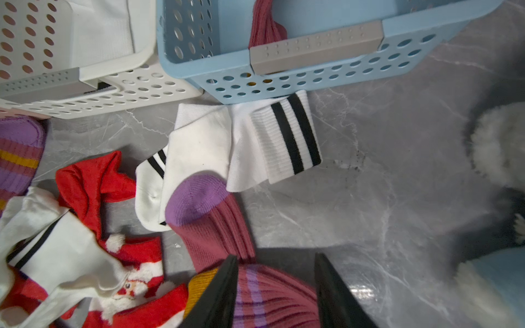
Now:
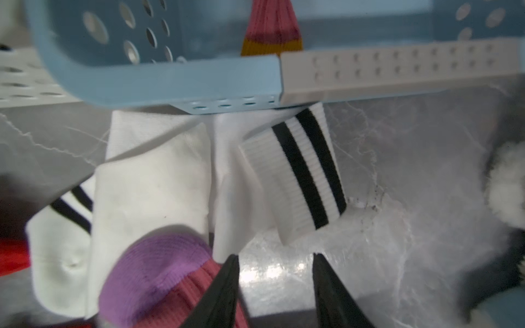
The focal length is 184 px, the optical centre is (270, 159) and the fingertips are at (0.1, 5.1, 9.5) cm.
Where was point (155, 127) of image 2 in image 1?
[200, 112]
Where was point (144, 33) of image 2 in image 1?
[198, 43]
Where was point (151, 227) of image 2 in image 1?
[195, 170]
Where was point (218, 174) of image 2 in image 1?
[234, 139]
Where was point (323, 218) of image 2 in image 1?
[300, 165]
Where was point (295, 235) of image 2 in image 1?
[278, 176]
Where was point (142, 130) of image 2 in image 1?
[193, 113]
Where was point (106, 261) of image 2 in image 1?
[170, 188]
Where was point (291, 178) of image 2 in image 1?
[278, 135]
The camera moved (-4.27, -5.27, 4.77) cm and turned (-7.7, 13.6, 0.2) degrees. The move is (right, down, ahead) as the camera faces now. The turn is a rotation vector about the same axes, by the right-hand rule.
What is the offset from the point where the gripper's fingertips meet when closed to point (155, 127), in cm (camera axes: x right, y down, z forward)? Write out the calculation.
In image 1: (200, 112)
Lens distortion: small
Corrected for the turn = (200, 112) rotated by (7.7, -13.6, -0.2) degrees = (138, 76)
Shift in y = 76 - 127 = -51 px
Pixels from centre = 76 - 159 = -83 px
Depth = (focal length × move down - pixels from centre × move ahead) / shift = (184 × (-5.27) - (-83) × 4.77) / (-51) = (-969.68 - (-395.91)) / (-51) = -573.77 / (-51) = 11.3 cm
Right of the camera ≈ -7.1 cm
Down from the camera ≈ -1.8 cm
Offset = (right, down, depth) - fingertips = (-7.1, -1.8, 11.3) - (0.1, 5.1, 9.5) = (-7.2, -6.9, 1.8) cm
Between the fingers? no
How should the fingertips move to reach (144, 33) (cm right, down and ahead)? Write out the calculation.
In image 1: (198, 43)
Lens distortion: small, but non-square pixels can throw off triangulation
Depth by eye ≈ 8.6 cm
Right of the camera ≈ -5.9 cm
Down from the camera ≈ -5.5 cm
Offset = (right, down, depth) - fingertips = (-5.9, -5.5, 8.6) - (0.1, 5.1, 9.5) = (-6.0, -10.6, -0.9) cm
Between the fingers? no
